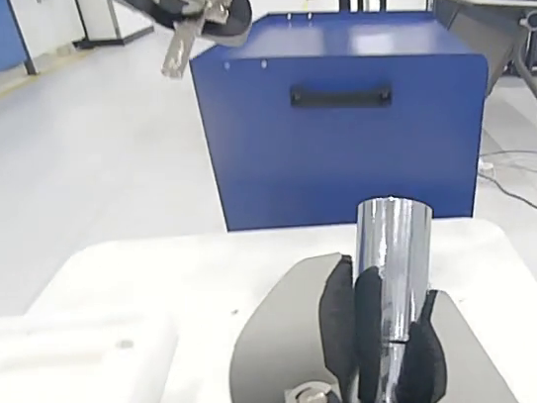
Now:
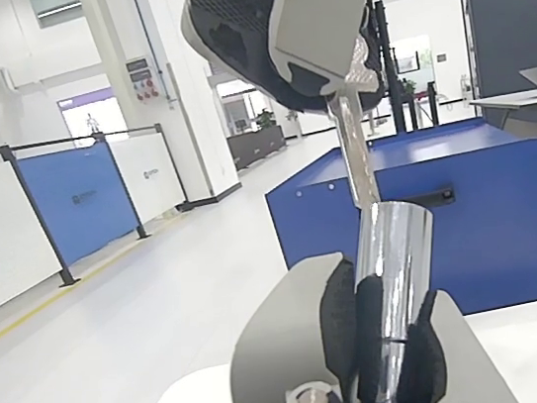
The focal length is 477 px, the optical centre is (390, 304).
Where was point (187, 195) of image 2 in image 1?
[87, 31]
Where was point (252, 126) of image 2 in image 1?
out of view
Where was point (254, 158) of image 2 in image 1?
hidden
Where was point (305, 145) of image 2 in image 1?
out of view
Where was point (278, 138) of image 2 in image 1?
out of view
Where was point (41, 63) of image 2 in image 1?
out of view
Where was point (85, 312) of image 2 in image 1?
out of view
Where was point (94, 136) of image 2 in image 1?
out of view
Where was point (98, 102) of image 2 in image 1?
out of view
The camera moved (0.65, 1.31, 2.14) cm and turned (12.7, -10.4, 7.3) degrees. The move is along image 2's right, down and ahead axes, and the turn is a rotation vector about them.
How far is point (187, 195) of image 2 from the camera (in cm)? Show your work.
In image 1: (87, 31)
Lens distortion: too large to triangulate
Depth ~ 617.6 cm
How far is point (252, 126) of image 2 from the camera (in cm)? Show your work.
In image 1: out of view, so can't triangulate
Depth ~ 763.8 cm
